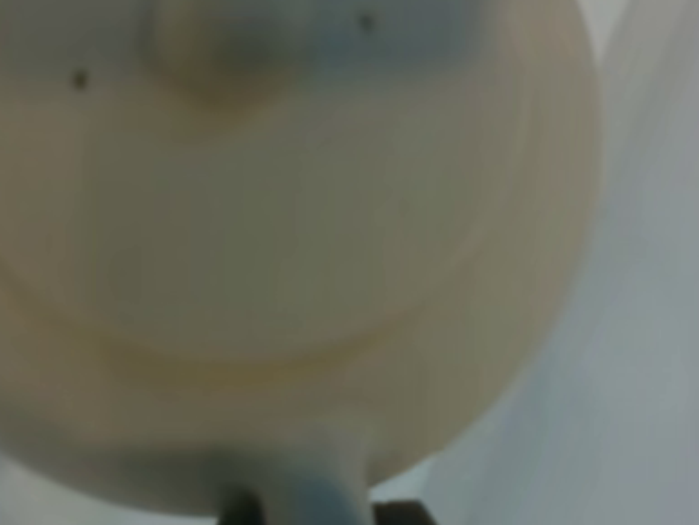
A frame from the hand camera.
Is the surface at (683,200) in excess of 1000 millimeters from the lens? No.
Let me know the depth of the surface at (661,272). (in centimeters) 44.1
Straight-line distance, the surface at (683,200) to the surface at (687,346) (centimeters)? 5.7
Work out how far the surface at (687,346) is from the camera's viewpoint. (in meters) 0.438
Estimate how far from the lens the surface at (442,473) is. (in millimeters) 462
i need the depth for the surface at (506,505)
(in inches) 17.8
